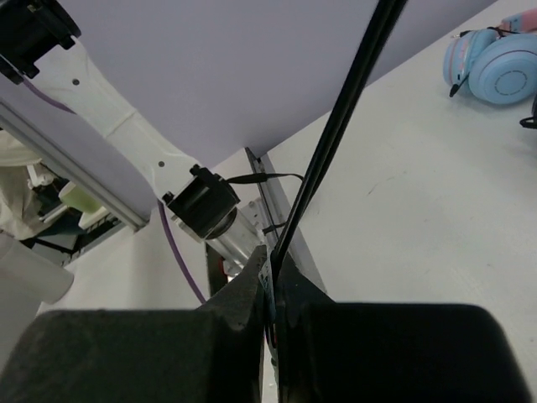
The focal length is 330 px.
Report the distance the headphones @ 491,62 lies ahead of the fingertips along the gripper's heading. approx. 0.320m
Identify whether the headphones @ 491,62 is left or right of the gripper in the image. right
